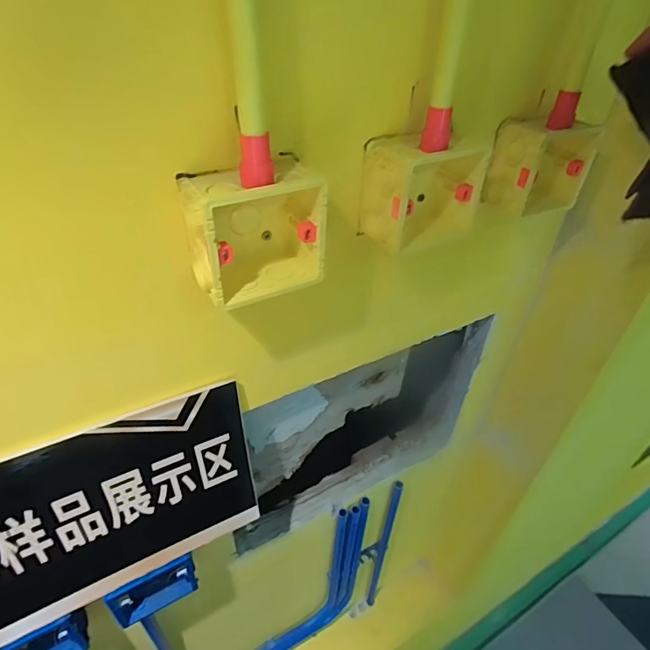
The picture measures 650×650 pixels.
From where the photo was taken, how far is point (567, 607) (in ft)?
4.826

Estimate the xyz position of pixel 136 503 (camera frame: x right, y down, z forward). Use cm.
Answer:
(-17.9, 16.9, 42.3)

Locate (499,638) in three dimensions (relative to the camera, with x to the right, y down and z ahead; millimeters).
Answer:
(553, 995, 1417)

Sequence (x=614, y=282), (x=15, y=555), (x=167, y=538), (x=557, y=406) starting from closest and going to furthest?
(x=15, y=555) → (x=167, y=538) → (x=614, y=282) → (x=557, y=406)

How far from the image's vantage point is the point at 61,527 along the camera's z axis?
394mm

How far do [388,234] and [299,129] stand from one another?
10.9 cm

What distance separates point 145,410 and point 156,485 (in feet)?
0.287

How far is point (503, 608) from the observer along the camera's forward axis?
148.0 centimetres

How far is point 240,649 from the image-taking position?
0.848 metres

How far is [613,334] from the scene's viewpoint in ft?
1.804

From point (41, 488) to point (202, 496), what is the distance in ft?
0.478

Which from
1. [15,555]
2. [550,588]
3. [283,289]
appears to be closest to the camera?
[283,289]

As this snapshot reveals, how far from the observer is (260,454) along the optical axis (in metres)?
0.577

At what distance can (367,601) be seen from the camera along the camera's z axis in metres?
1.023

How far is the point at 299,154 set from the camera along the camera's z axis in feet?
1.079

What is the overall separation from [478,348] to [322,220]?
1.393 feet

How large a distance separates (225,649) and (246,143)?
0.919 metres

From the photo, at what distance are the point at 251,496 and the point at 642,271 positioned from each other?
502mm

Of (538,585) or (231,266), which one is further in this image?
(538,585)

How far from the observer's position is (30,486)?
0.384 metres

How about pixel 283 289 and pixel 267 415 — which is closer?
pixel 283 289

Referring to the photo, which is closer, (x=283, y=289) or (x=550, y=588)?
(x=283, y=289)

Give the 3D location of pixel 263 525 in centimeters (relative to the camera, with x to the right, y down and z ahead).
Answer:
(-9.3, 30.4, 67.6)
